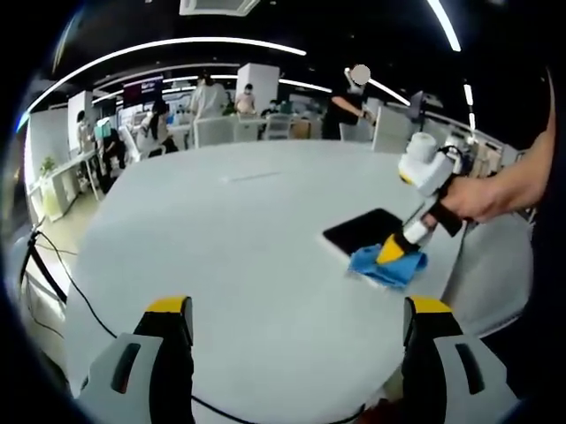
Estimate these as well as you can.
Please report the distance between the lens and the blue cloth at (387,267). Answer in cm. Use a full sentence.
The blue cloth at (387,267) appears at a camera distance of 26 centimetres.

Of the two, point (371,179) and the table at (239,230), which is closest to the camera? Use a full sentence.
Looking at point (371,179) and the table at (239,230), what sits nearer the lens is the table at (239,230).

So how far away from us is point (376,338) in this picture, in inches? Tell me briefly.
Looking through the camera, point (376,338) is about 7 inches away.

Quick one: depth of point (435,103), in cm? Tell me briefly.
The depth of point (435,103) is 391 centimetres.

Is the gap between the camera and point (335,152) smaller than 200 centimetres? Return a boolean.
True

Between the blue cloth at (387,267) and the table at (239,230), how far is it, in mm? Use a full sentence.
As the crow flies, the table at (239,230) to the blue cloth at (387,267) is 270 millimetres.

